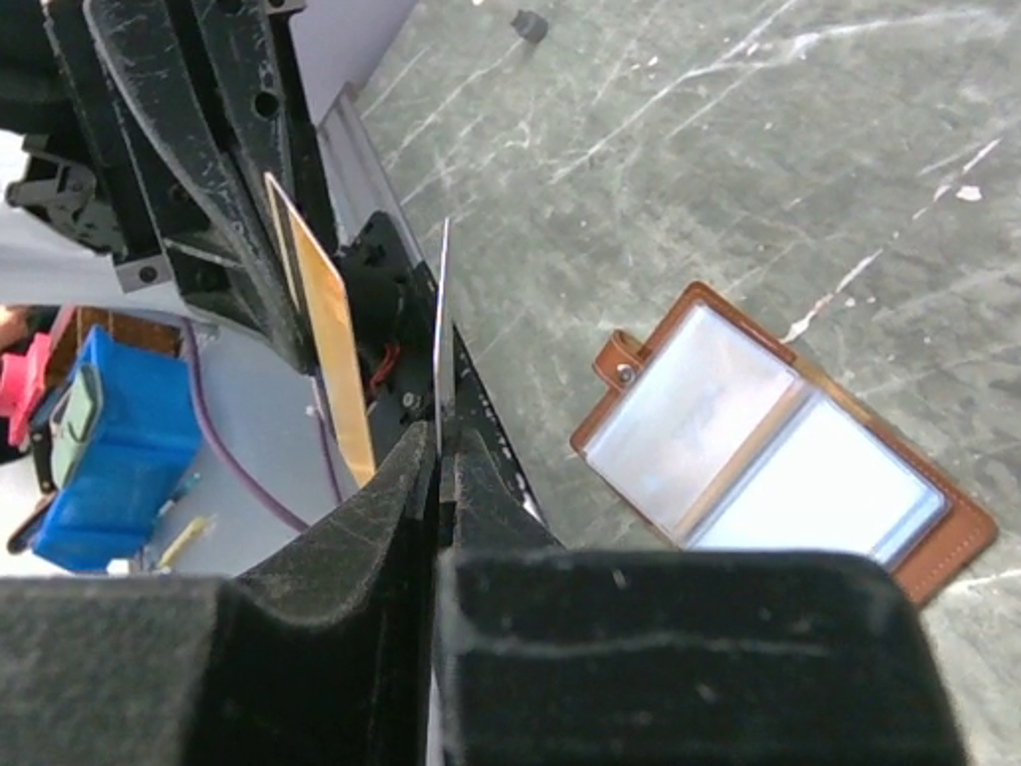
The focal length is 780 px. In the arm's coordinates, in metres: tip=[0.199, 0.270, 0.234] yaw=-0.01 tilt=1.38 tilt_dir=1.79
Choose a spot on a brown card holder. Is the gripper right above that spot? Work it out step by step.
Brown card holder: pixel (966, 531)
Where the gripper would land: (916, 539)
Gap right in the image ≈ 0.015 m
Gap up in the image ≈ 0.001 m
Image right, in the arm's axes = (cos(yaw), sin(yaw)) = (cos(-0.01), sin(-0.01)) = (1.000, -0.010)
Image up, in the arm's axes = (-sin(yaw), cos(yaw)) = (0.010, 1.000)
Move = gap right * image right + gap up * image up = 0.015 * (1.000, -0.010) + 0.001 * (0.010, 1.000) = (0.015, 0.001) m
Goal = tip + move = (0.199, 0.270) + (0.015, 0.001) = (0.214, 0.271) m
Length of the move = sqrt(0.015^2 + 0.001^2) = 0.015 m
Lined up (within 0.02 m)? 0.015 < 0.02, so yes
